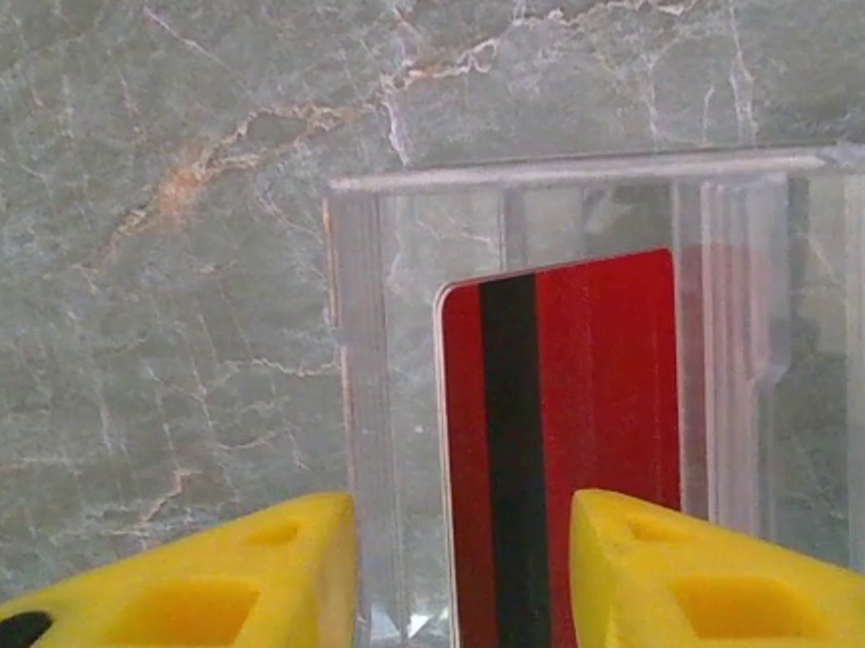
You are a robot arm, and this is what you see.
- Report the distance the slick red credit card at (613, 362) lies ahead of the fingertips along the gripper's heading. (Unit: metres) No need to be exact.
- 0.02 m
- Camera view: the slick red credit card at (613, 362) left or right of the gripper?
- Right
